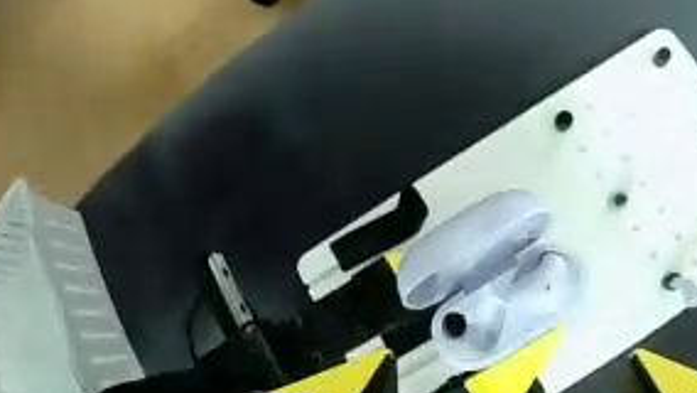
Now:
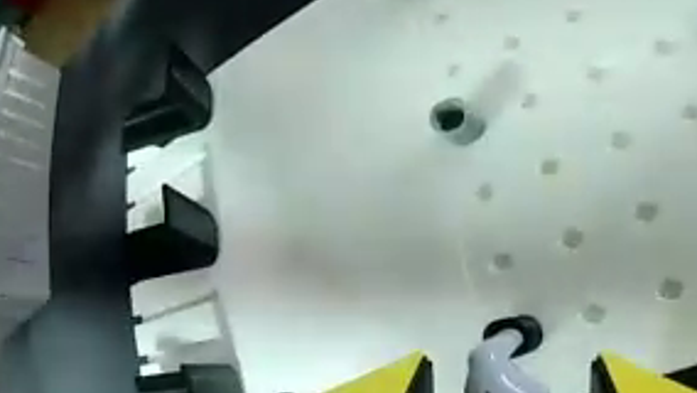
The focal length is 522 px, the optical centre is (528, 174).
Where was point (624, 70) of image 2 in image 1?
[679, 163]
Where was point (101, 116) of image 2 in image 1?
[205, 249]
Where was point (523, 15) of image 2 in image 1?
[626, 144]
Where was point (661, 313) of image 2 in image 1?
out of view
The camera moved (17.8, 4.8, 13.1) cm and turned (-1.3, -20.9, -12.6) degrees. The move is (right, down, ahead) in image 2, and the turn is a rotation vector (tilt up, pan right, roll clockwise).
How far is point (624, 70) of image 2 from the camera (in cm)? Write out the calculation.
Same point in image 1: (679, 163)
Lens distortion: small
With the camera's turn undone = (679, 163) rotated by (1.3, 20.9, 12.6) degrees = (920, 212)
Parallax in x = 920 − 624 = 296 px
Pixels from centre = 920 − 528 = 392 px
Depth = (focal length × move right − pixels from centre × move ahead) ÷ parallax = (522 × 17.8 − 392 × 13.1) ÷ 296 = (9291.6 − 5135.2) ÷ 296 = 4156.4 ÷ 296 = 14.0 cm
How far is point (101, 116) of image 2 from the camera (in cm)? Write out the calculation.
Same point in image 1: (205, 249)
Lens distortion: too large to triangulate
Estimated depth ≈ 26.4 cm
